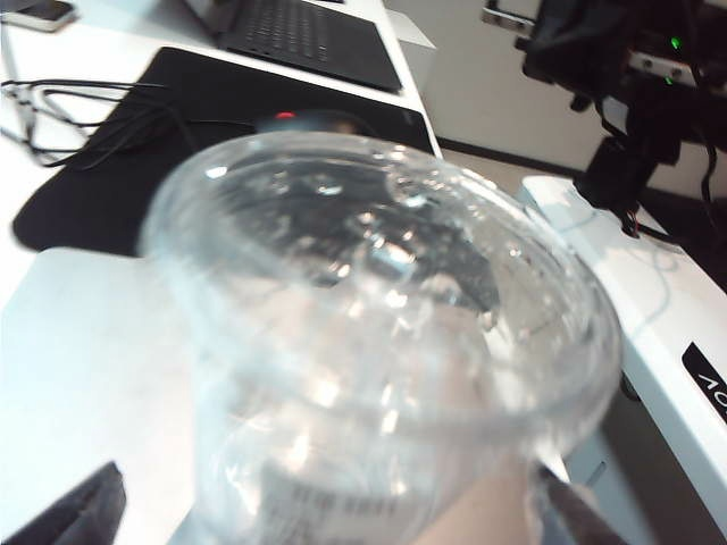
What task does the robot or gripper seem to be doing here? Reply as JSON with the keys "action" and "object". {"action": "holding or grasping", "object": "clear plastic container"}
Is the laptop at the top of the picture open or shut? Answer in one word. Open
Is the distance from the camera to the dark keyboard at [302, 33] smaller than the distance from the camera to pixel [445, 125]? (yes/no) yes
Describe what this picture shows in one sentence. A clear, round plastic container is seen close up between gripper fingers above a white desk, with a black mat, cables and a laptop behind it.
